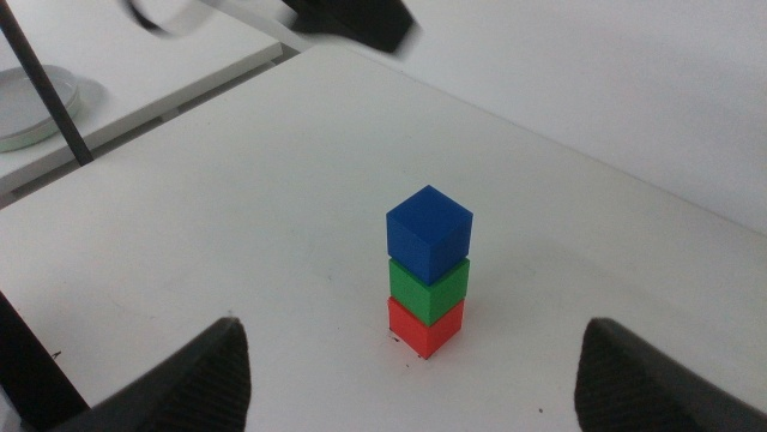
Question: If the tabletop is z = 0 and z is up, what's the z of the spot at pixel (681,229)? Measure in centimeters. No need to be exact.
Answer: The spot at pixel (681,229) is 0 centimetres above the tabletop.

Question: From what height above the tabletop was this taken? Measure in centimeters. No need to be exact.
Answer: The lens's height over the tabletop is 47 centimetres.

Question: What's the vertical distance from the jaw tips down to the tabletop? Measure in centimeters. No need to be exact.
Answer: To bring its tips level with the tabletop, the hand must descend 36 centimetres.

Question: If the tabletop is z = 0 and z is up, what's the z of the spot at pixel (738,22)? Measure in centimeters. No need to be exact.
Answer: Measured up from the tabletop, the spot at pixel (738,22) is at 21 centimetres.

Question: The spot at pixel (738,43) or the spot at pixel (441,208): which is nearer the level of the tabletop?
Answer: Of the spot at pixel (738,43) and the spot at pixel (441,208), the spot at pixel (441,208) is lower.

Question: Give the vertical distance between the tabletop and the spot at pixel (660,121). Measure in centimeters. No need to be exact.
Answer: Relative to the tabletop, the height of the spot at pixel (660,121) is 8 centimetres.

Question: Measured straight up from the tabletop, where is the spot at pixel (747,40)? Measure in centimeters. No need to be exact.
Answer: The spot at pixel (747,40) is 20 centimetres above the tabletop.

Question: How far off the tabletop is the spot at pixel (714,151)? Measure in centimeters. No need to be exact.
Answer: Relative to the tabletop, the height of the spot at pixel (714,151) is 7 centimetres.

